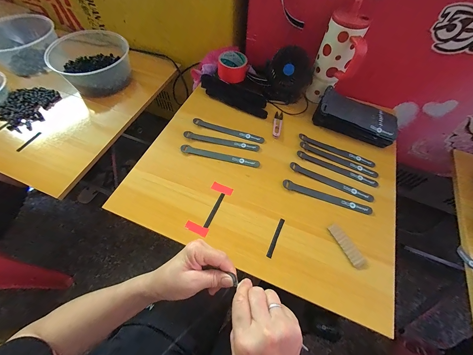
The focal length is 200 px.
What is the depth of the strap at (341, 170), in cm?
49.7
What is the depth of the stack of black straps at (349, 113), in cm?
54.1
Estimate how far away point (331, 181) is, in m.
0.475
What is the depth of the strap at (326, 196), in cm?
45.8
